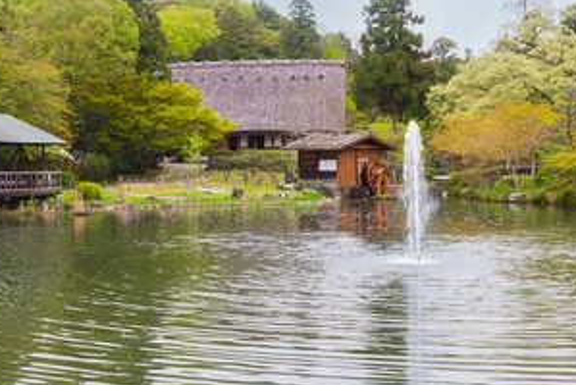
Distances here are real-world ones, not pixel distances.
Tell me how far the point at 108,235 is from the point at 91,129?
2243cm

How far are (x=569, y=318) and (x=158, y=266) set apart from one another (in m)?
7.34

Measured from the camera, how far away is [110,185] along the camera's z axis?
133 ft

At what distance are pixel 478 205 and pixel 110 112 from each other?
59.3 ft

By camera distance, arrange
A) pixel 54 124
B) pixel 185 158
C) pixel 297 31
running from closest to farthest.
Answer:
1. pixel 54 124
2. pixel 185 158
3. pixel 297 31

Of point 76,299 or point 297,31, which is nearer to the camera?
point 76,299

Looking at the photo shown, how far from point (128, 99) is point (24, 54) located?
735 cm

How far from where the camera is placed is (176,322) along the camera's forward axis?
1030cm

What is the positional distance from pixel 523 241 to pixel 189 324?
1214 centimetres

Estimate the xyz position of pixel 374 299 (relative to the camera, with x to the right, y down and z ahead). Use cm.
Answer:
(119, 148, 1211)

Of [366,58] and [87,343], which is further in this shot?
[366,58]

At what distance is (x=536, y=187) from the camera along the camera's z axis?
4001 centimetres

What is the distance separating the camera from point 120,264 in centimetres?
1566

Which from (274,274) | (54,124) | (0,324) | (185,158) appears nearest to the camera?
(0,324)

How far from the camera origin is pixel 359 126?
58804 mm

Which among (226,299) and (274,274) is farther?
(274,274)

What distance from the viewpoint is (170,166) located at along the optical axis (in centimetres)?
4441

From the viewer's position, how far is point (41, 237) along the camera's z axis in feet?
69.1

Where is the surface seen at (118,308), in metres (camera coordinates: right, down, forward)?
(-2.24, 1.54, 11.15)

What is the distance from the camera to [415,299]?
12.2m

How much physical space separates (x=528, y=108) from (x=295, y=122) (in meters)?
15.7

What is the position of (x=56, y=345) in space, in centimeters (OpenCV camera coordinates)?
(-246, 163, 897)

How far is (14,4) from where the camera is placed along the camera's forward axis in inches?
1413
